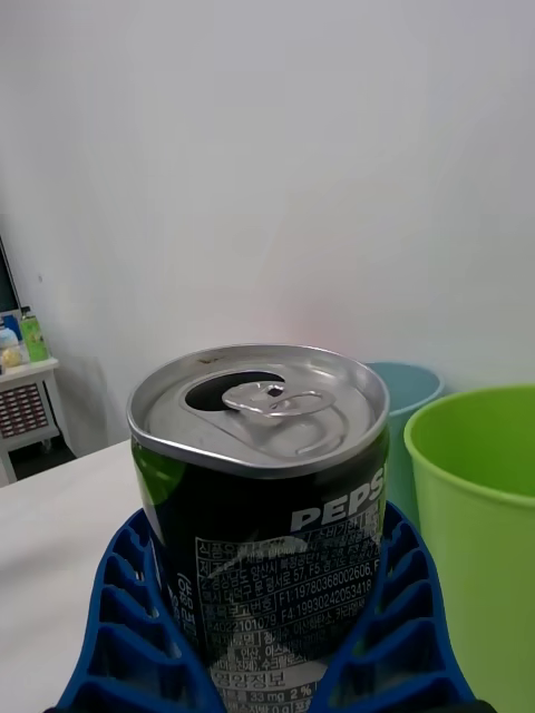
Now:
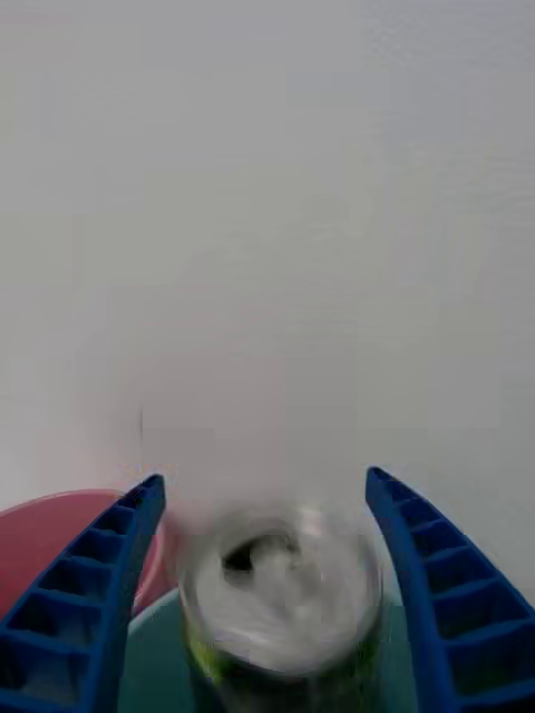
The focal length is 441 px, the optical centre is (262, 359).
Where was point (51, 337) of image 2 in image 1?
[263, 267]
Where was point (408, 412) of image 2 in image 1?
[430, 272]
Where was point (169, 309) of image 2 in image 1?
[325, 240]
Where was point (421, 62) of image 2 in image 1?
[425, 117]
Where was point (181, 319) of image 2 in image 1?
[330, 244]
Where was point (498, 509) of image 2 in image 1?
[471, 316]
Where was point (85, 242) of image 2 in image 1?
[286, 212]
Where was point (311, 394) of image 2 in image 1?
[388, 272]
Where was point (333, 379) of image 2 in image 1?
[398, 262]
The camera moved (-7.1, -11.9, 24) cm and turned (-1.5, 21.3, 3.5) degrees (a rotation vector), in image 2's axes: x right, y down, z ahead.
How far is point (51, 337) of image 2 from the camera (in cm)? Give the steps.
In image 1: (263, 267)
Lens distortion: small
With the camera's turn undone = (263, 267) rotated by (1.5, -21.3, -3.5) degrees = (84, 253)
Shift in y = 253 - 337 = -84 px
Pixels from centre = 253 - 359 = -106 px
Depth = (focal length * move down - pixels from centre * move ahead) / shift = (441 * (-11.9) - (-106) * 24) / (-84) = (-5247.9 - (-2544)) / (-84) = -2703.9 / (-84) = 32.2 cm
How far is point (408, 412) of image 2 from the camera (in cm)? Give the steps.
In image 1: (430, 272)
Lens distortion: small
With the camera's turn undone = (430, 272) rotated by (1.5, -21.3, -3.5) degrees = (254, 261)
Shift in x = 254 - 408 = -154 px
Pixels from centre = 254 - 262 = -8 px
Depth = (focal length * move right - pixels from centre * move ahead) / shift = (441 * (-7.1) - (-8) * 24) / (-154) = (-3131.1 - (-192)) / (-154) = -2939.1 / (-154) = 19.1 cm
